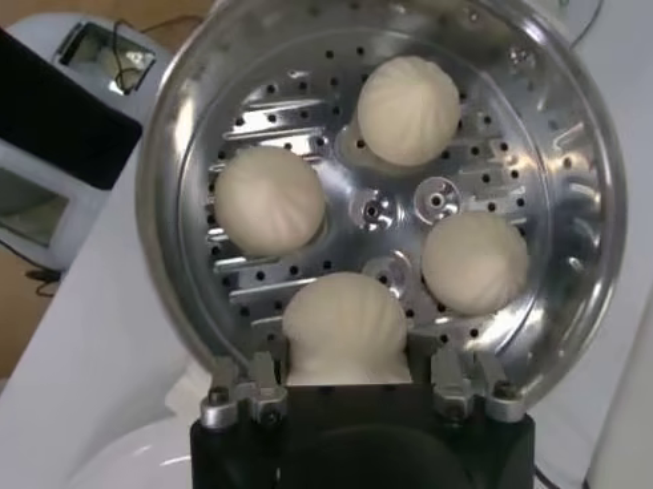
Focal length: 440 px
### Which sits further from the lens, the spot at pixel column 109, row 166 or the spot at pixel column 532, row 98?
That would be the spot at pixel column 109, row 166.

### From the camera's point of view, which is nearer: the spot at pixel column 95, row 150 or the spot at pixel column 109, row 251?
It looks like the spot at pixel column 109, row 251 is nearer.

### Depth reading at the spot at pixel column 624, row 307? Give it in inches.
I'd say 19.2 inches.

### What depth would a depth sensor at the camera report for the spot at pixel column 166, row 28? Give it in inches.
About 52.0 inches.

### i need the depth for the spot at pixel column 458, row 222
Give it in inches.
I'd say 11.4 inches.

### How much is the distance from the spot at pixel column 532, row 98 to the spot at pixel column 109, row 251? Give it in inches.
Best guess: 16.4 inches.

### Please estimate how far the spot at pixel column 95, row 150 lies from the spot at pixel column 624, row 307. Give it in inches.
Best guess: 37.9 inches.

